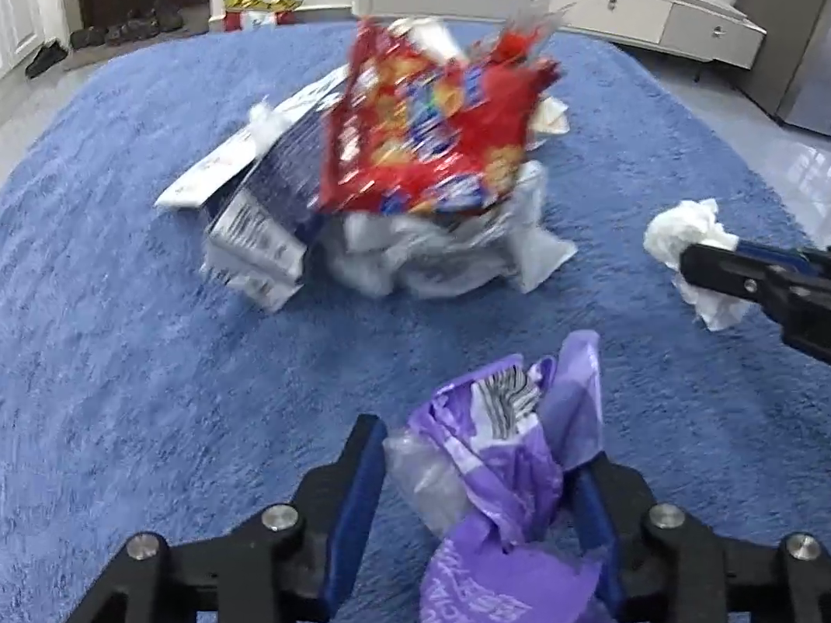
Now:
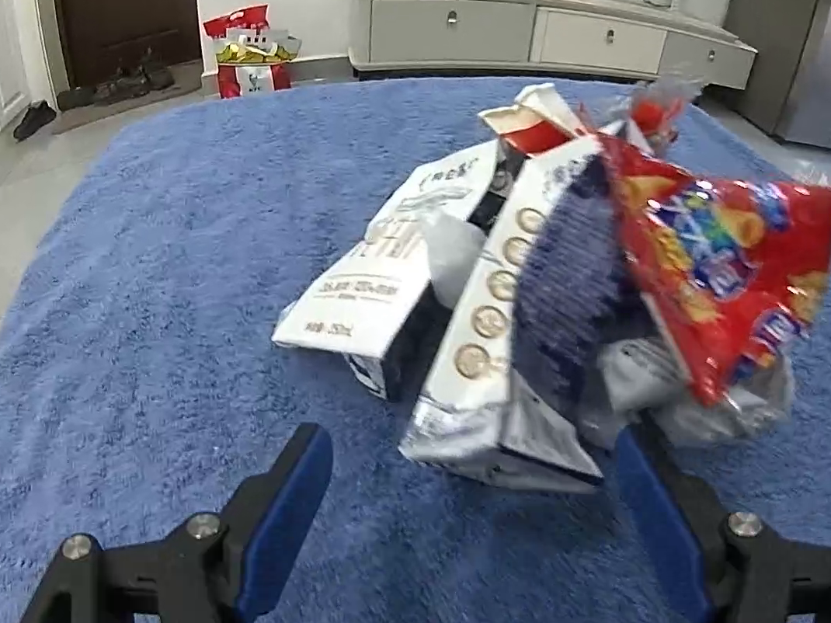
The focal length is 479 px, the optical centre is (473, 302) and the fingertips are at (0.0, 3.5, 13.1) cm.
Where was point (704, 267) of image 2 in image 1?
[421, 130]
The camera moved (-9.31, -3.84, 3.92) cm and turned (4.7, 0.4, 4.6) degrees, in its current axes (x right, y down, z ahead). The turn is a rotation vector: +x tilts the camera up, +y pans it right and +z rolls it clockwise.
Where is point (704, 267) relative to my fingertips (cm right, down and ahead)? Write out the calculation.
Same point in image 1: (421, 130)
Lens distortion: too large to triangulate
Depth by eye ≈ 12.3 cm
Right of the camera ≈ 6.5 cm
Down from the camera ≈ -1.0 cm
From the fingertips = (right, down, depth) - fingertips = (6.5, -1.0, 12.3) - (0.0, 3.5, 13.1) = (6.5, -4.5, -0.8) cm
Between the fingers? no
